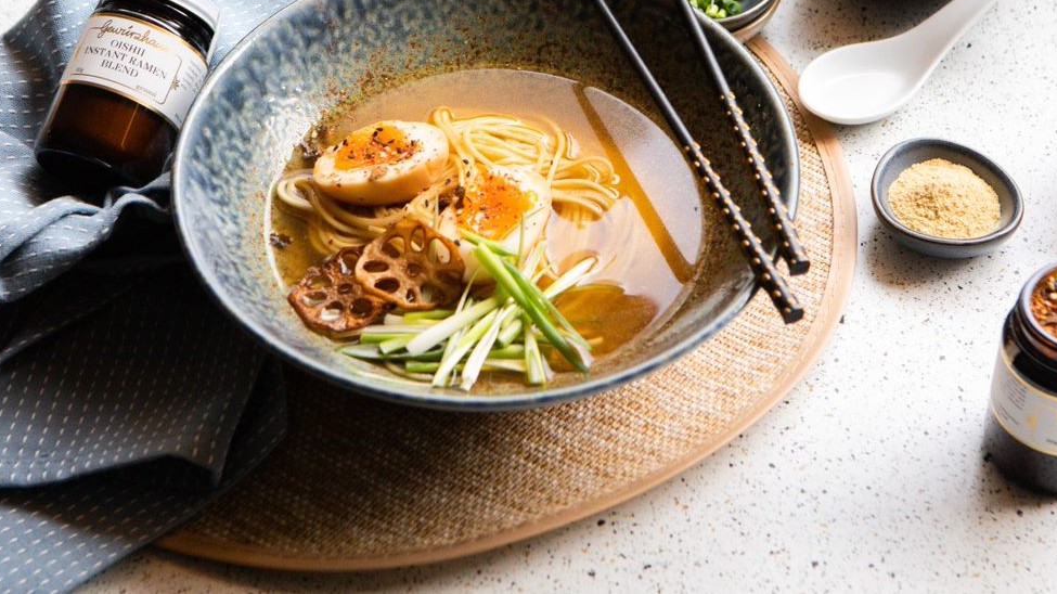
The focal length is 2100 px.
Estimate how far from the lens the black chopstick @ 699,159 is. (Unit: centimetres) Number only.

74.2

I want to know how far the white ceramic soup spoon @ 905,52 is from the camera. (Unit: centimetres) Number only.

87.4

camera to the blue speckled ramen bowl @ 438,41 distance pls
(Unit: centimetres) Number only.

83.1

